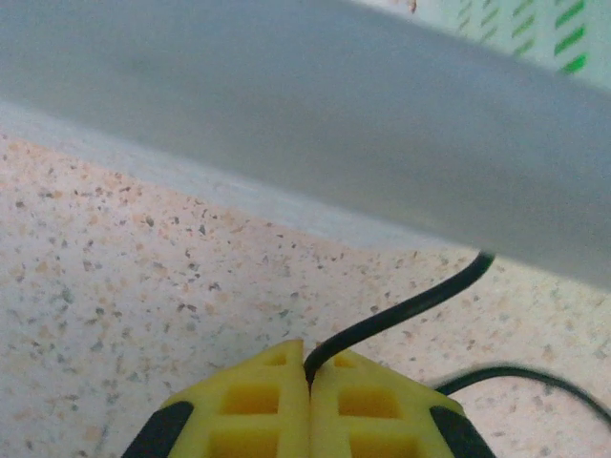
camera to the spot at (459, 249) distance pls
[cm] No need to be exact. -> 14 cm
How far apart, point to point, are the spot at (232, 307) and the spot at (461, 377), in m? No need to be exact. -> 0.08 m
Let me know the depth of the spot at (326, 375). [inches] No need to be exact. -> 3 in
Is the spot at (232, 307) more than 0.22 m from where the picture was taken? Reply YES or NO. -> NO
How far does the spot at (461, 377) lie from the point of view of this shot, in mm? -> 120 mm
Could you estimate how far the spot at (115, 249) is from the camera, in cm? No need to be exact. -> 12 cm
